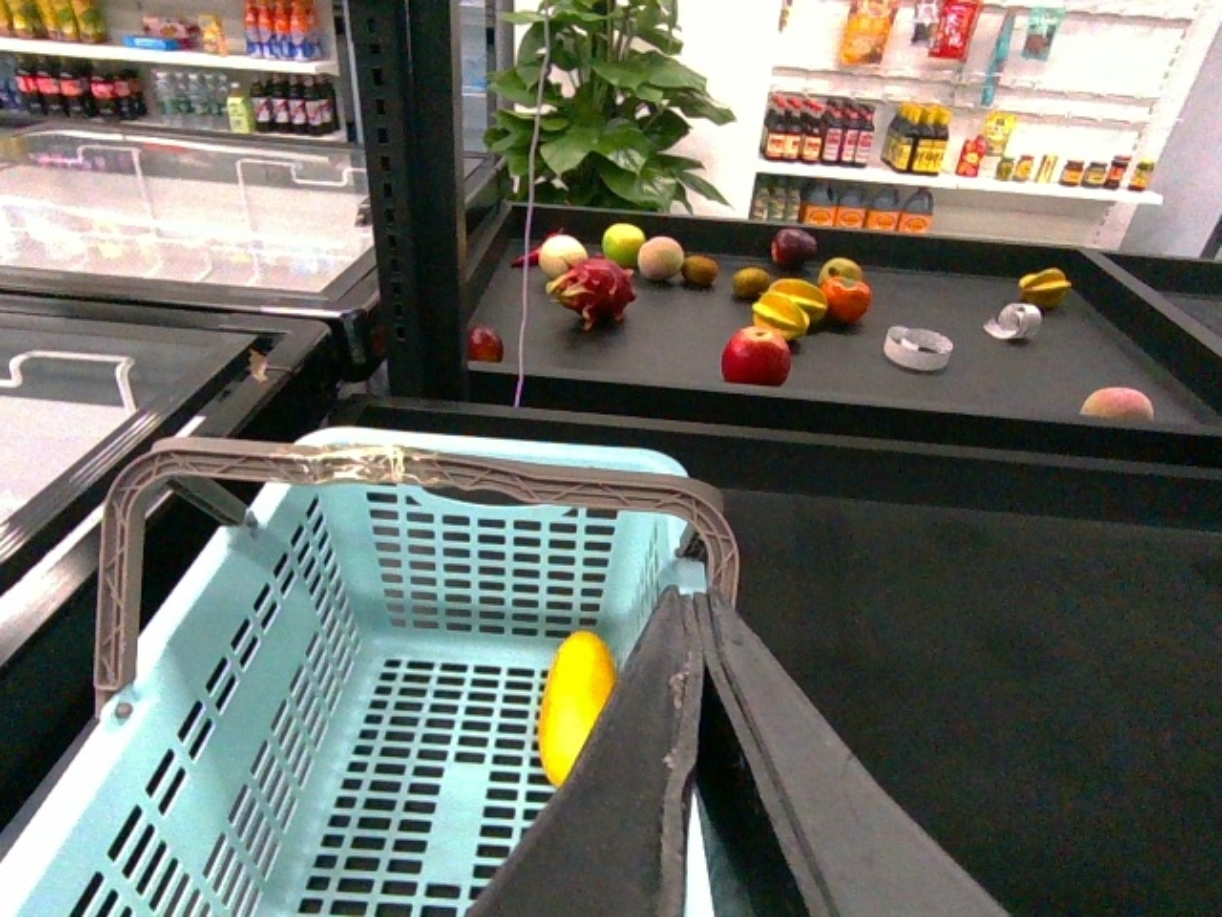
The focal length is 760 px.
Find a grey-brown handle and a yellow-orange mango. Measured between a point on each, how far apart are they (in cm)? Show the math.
Grey-brown handle: at (411, 472), depth ≈ 33.0 cm
Yellow-orange mango: at (575, 705), depth ≈ 53.4 cm
Difference across the image ≈ 17.6 cm
Depth difference = 53.4 - 33.0 = 20.4 cm
Total distance = sqrt(difference across the image^2 + depth difference^2) = sqrt(17.6^2 + 20.4^2) = 26.9 cm
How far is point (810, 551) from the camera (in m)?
0.791
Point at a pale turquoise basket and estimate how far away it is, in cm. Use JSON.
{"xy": [231, 690], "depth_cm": 43.1}
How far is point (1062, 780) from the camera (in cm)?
58.6
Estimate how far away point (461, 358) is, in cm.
89.2
